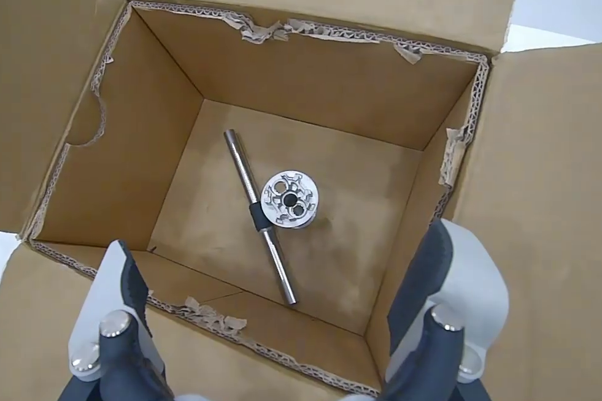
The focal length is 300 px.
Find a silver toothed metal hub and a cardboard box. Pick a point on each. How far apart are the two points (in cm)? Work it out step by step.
Silver toothed metal hub: pixel (289, 196), depth ≈ 29.5 cm
Cardboard box: pixel (338, 27), depth ≈ 21.4 cm
Gap in the image plane ≈ 12.7 cm
Depth gap = 29.5 − 21.4 = 8.1 cm
Total distance = √(gap in the image plane² + depth gap²) = √(12.7² + 8.1²) = 15.1 cm
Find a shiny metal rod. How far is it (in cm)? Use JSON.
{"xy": [235, 146], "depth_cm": 36.8}
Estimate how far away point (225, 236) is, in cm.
36.8
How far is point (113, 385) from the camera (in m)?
0.07
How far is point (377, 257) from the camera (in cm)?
32.9
